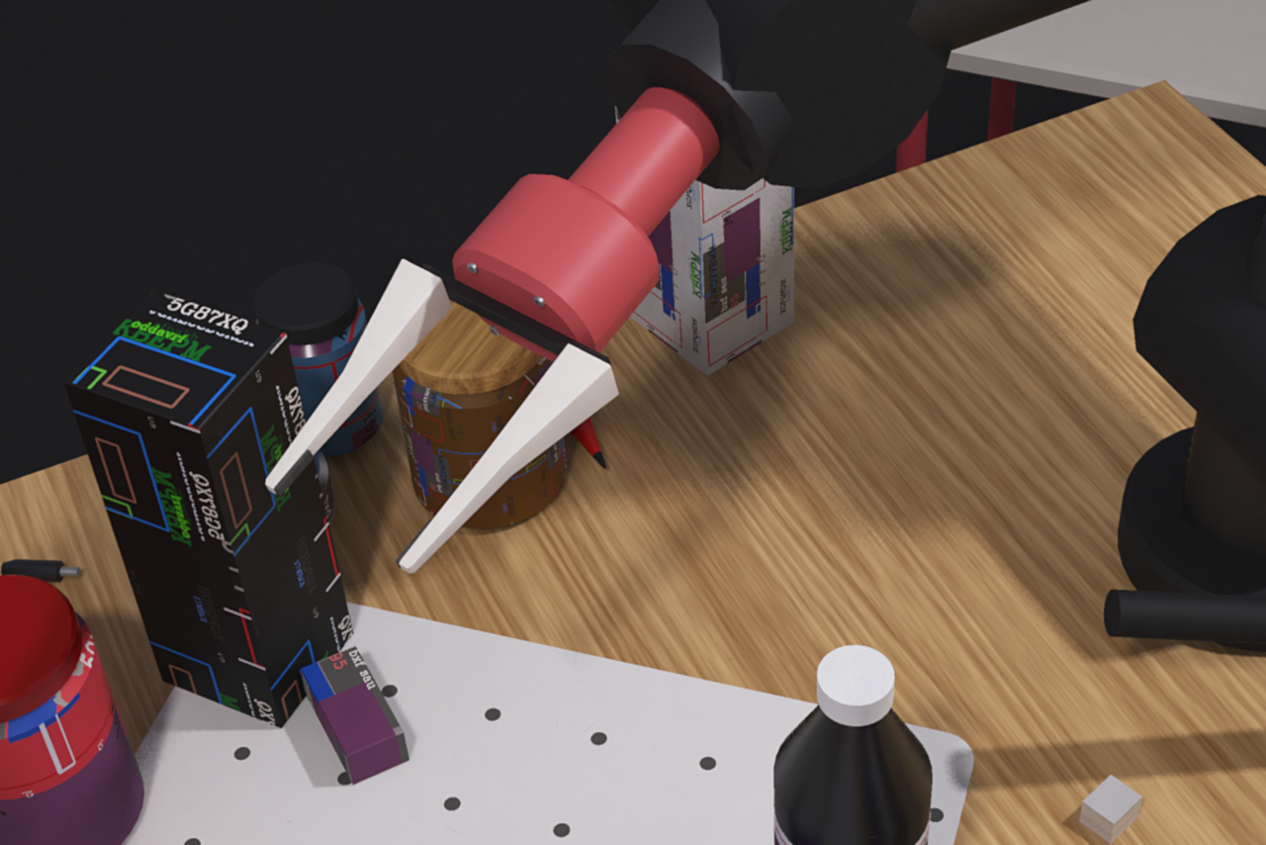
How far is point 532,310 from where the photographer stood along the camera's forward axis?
854 mm

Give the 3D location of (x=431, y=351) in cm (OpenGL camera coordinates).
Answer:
(-10.5, 3.7, -112.1)

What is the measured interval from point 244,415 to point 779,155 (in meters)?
0.27

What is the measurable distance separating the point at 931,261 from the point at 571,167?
1.30 metres

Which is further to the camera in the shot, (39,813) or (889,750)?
(39,813)

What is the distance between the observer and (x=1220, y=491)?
107.6 cm

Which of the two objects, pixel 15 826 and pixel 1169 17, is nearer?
pixel 15 826

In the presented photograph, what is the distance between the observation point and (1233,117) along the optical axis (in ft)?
6.15

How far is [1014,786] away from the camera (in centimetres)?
104.8

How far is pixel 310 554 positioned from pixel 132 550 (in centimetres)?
8.7

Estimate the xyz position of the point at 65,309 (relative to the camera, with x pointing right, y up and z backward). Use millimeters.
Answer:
(-651, 130, -2455)

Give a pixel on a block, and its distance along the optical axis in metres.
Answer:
[1110, 808], 1.015 metres

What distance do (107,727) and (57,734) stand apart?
38mm

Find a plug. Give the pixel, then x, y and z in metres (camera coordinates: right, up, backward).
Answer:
[40, 569], at (-0.325, -0.080, -1.171)

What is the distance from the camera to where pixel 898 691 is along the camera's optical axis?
1093mm

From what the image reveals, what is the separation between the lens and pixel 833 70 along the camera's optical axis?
2.930ft

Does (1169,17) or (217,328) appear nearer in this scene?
(217,328)

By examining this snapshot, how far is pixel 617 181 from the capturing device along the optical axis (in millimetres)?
873

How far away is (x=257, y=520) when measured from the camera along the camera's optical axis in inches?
39.92
